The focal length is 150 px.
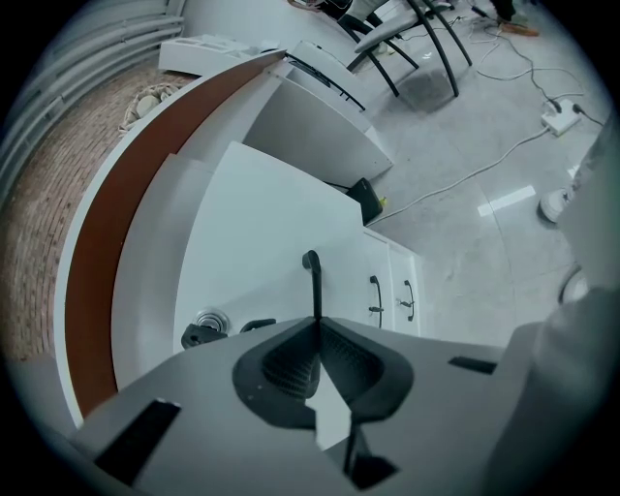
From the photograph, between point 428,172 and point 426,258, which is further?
point 428,172

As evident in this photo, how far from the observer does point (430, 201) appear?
0.470m

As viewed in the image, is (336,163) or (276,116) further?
(336,163)

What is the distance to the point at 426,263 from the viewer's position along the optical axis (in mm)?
401

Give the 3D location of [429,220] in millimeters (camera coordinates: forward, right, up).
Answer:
(453, 429, 98)

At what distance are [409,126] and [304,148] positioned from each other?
0.617 meters

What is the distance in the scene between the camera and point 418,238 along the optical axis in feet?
1.566

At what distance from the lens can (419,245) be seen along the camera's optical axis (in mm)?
458

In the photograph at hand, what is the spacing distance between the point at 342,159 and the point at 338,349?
788 millimetres

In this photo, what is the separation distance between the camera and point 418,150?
54.0cm

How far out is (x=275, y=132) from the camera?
0.532 meters

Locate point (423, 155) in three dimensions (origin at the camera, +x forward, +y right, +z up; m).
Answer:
(0.517, 0.513, 0.425)

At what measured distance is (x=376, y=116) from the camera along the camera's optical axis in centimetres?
81.2

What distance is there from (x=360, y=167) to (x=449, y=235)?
0.548 m

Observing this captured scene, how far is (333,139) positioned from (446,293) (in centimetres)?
71.8

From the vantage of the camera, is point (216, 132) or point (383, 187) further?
point (383, 187)

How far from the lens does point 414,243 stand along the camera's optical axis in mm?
486
